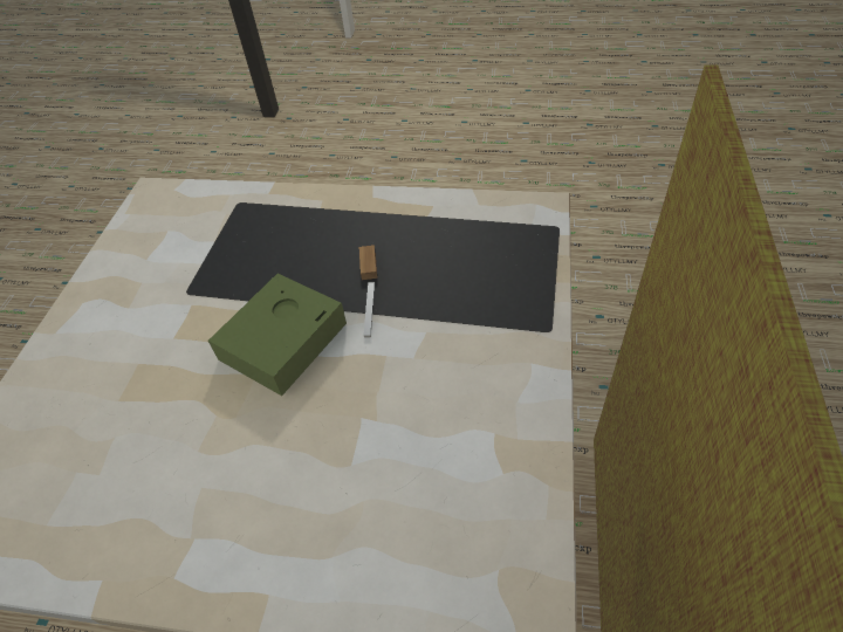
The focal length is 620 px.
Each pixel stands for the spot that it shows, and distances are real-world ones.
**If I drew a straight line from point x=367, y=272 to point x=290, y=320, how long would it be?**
Approx. 164 millimetres

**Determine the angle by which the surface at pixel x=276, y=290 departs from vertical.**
Approx. 89°

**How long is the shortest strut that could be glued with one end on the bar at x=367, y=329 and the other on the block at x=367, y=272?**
Approx. 13 millimetres

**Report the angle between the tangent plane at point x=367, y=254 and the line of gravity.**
Approx. 90°

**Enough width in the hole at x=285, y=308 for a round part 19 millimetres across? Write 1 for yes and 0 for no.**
1

